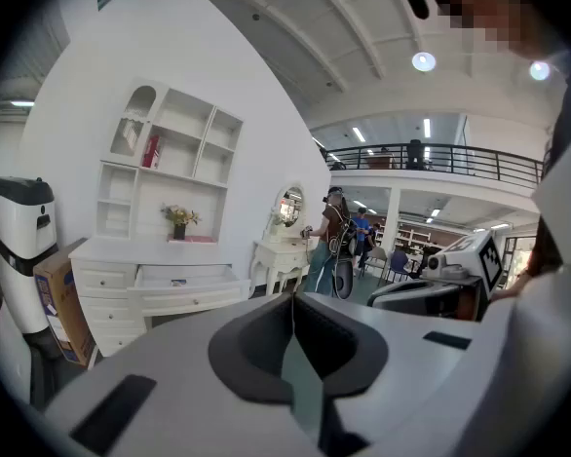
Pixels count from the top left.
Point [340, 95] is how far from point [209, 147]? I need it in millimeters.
~5904 millimeters
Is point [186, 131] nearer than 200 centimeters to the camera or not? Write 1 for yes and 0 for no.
1
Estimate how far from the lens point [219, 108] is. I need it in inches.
~37.5 inches
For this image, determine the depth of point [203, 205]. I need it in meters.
~1.290 meters
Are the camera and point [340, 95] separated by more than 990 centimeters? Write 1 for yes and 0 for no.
0
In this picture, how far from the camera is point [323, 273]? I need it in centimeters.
~164.8 centimeters
